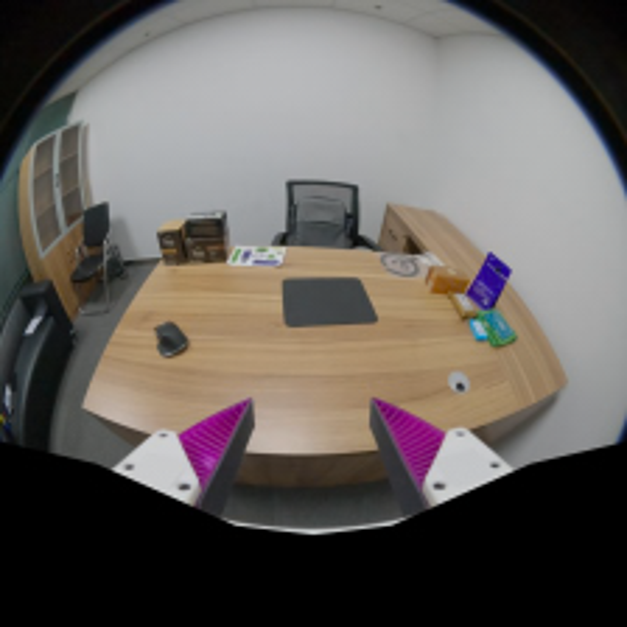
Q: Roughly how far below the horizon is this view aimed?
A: Roughly 43°.
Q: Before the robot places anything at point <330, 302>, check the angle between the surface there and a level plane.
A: Roughly 0°.
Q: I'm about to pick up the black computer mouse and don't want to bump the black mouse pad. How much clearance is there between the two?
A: Roughly 10.0 inches.
